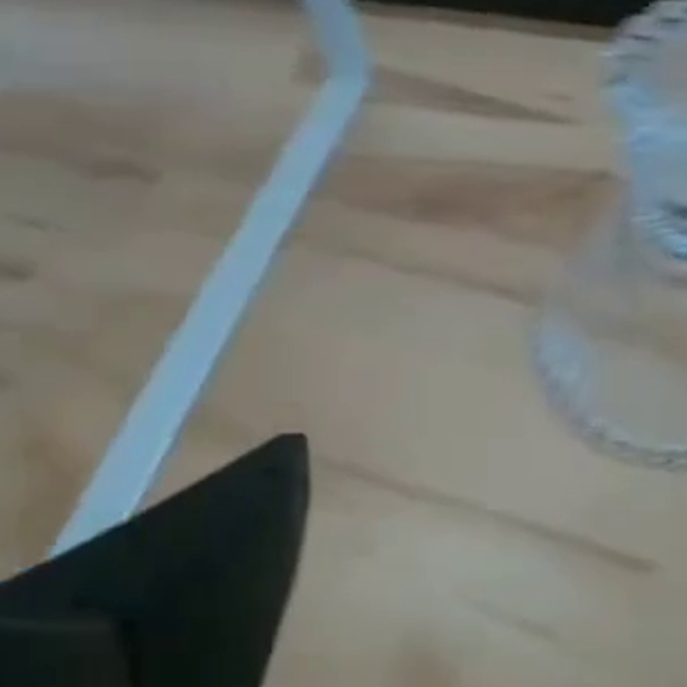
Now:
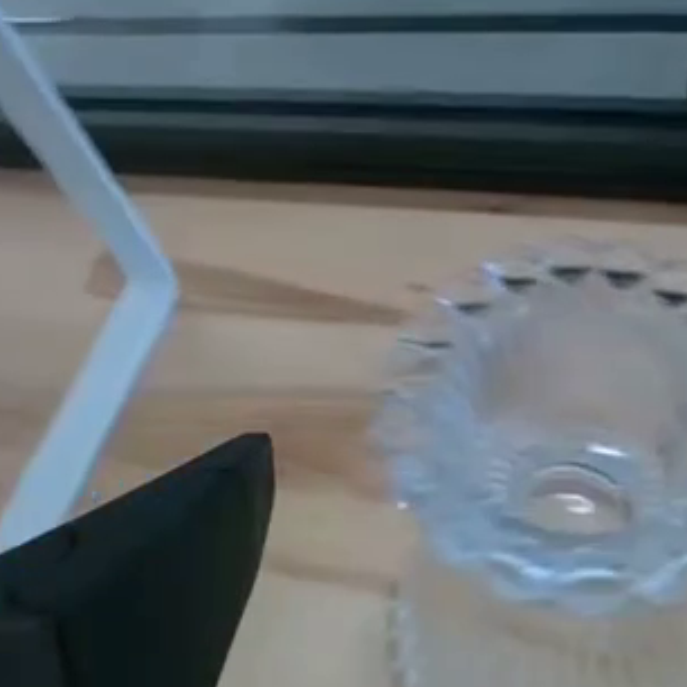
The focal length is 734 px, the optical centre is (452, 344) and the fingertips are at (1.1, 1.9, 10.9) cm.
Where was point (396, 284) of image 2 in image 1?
[544, 92]
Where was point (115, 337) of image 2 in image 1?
[320, 112]
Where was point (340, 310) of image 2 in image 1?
[499, 109]
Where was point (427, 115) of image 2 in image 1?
out of view
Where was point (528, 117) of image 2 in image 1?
out of view
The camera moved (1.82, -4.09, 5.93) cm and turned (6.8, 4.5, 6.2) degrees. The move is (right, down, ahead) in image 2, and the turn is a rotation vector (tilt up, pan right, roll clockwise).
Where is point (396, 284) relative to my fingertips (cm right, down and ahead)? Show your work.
Same point in image 1: (544, 92)
Lens distortion: small
With the camera's turn undone = (544, 92) rotated by (-6.8, -4.5, -6.2) degrees = (462, 182)
Parallax in y = 182 − 284 = -102 px
Pixels from centre = 182 − 344 = -162 px
Depth = (focal length × move down − pixels from centre × move ahead) ÷ parallax = (734 × (-4.09) − (-162) × 5.93) ÷ (-102) = (-3002.06 − (-960.66)) ÷ (-102) = -2041.4 ÷ (-102) = 20.0 cm
Right of the camera = (x − centre x) × depth ÷ focal length = (396 − 452) × 20.0 ÷ 734 = -1.5 cm
Down from the camera = (y − centre y) × depth ÷ focal length = (284 − 344) × 20.0 ÷ 734 = -1.6 cm
Offset = (right, down, depth) − fingertips = (-1.5, -1.6, 20.0) − (1.1, 1.9, 10.9) = (-2.6, -3.5, 9.1) cm
Between the fingers? no
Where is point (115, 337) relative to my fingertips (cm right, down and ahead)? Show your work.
Same point in image 1: (320, 112)
Lens distortion: small
With the camera's turn undone = (320, 112) rotated by (-6.8, -4.5, -6.2) degrees = (245, 220)
Parallax in x = 245 − 115 = 130 px
Pixels from centre = 245 − 452 = -207 px
Depth = (focal length × move right − pixels from centre × move ahead) ÷ parallax = (734 × 1.82 − (-207) × 5.93) ÷ 130 = (1335.88 − (-1227.51)) ÷ 130 = 2563.39 ÷ 130 = 19.7 cm
Right of the camera = (x − centre x) × depth ÷ focal length = (115 − 452) × 19.7 ÷ 734 = -9.0 cm
Down from the camera = (y − centre y) × depth ÷ focal length = (337 − 344) × 19.7 ÷ 734 = -0.2 cm
Offset = (right, down, depth) − fingertips = (-9.0, -0.2, 19.7) − (1.1, 1.9, 10.9) = (-10.1, -2.1, 8.8) cm
Between the fingers? no
